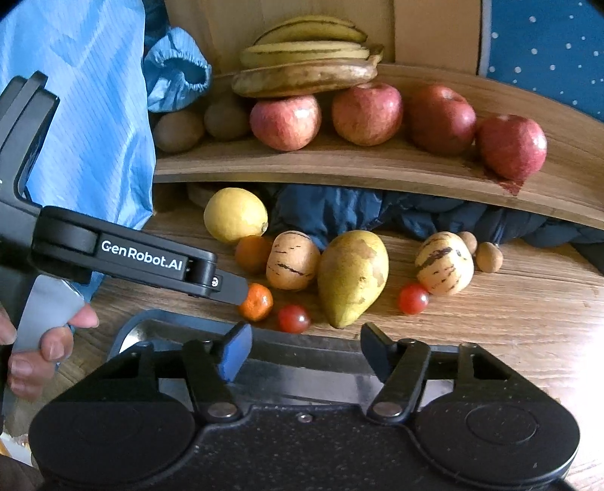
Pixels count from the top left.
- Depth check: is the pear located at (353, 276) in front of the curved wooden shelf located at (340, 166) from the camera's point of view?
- yes
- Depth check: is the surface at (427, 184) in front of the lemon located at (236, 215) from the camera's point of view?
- yes
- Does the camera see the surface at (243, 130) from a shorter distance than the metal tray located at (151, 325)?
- no
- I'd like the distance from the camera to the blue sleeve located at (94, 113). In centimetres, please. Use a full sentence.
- The z-distance from the camera to the blue sleeve located at (94, 113) is 20.3 centimetres.
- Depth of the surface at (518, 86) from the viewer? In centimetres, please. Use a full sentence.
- Relative to the camera, the surface at (518, 86) sits at a depth of 19.1 centimetres.
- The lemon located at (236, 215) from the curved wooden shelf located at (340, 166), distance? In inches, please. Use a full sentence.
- From the lemon located at (236, 215) to the curved wooden shelf located at (340, 166) it is 3.9 inches.
